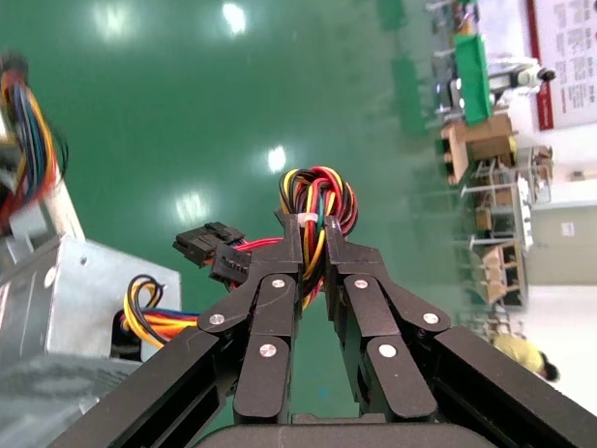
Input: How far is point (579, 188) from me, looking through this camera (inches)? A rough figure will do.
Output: 224
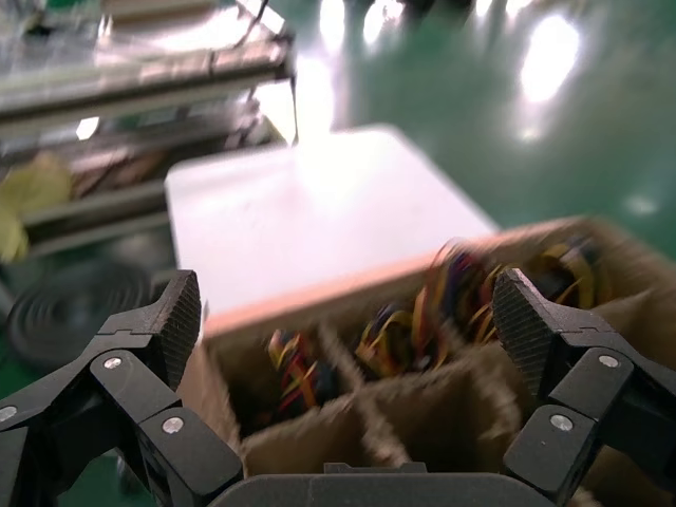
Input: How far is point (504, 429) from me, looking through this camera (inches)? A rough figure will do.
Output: 13
